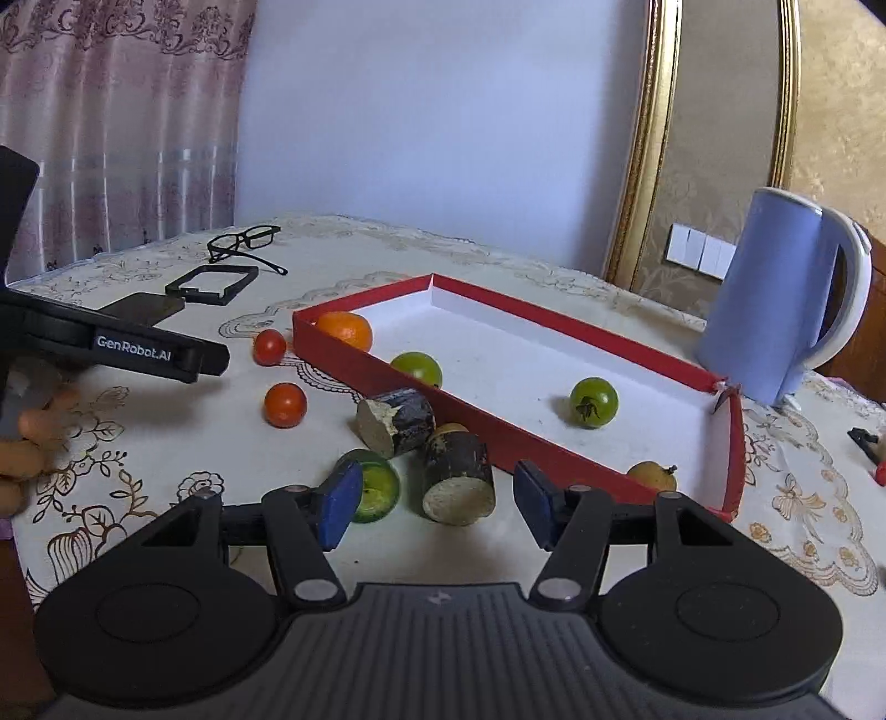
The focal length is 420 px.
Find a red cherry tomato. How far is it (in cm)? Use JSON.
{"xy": [284, 401], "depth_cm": 22.8}
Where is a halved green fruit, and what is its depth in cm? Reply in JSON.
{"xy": [380, 498], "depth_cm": 17.4}
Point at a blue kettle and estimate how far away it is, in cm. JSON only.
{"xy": [761, 341], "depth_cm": 34.8}
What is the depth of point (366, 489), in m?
0.172
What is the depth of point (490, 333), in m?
0.397
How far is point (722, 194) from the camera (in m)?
0.740
